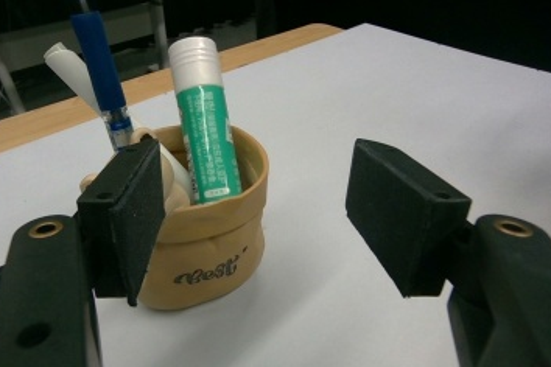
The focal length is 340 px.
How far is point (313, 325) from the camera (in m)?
0.183
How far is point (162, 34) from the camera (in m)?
1.669
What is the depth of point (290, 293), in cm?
19.8
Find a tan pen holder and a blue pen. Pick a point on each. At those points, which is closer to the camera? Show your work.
Tan pen holder: at (207, 254), depth ~ 15.9 cm
Blue pen: at (86, 20), depth ~ 13.0 cm
Depths: 13.0 < 15.9
Closer: blue pen
